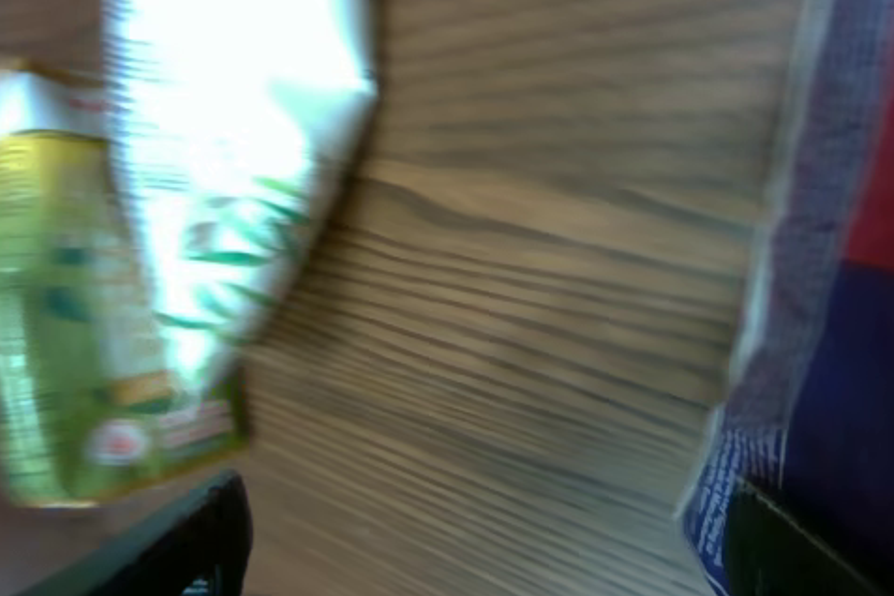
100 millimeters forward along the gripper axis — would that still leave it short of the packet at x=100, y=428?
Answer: No
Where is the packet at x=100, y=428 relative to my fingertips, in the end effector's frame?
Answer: It's 11.5 centimeters left, 4.3 centimeters down and 7.3 centimeters forward.
